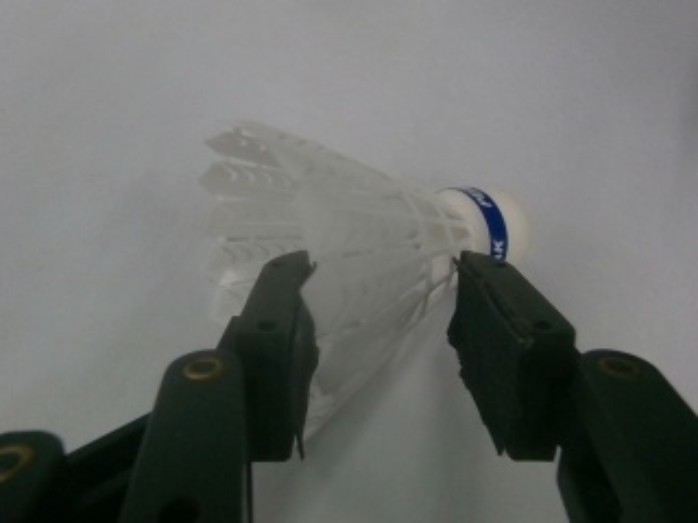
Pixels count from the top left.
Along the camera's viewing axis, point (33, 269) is 12 cm out.
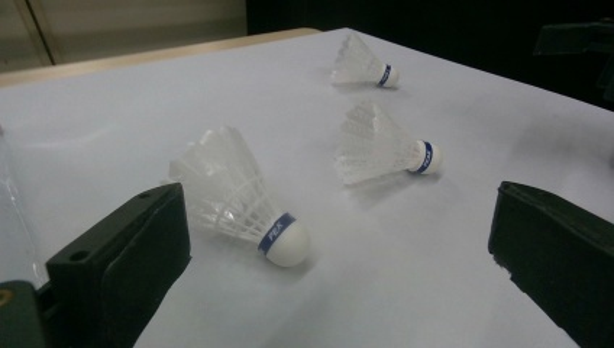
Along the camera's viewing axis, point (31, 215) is 19 cm out.
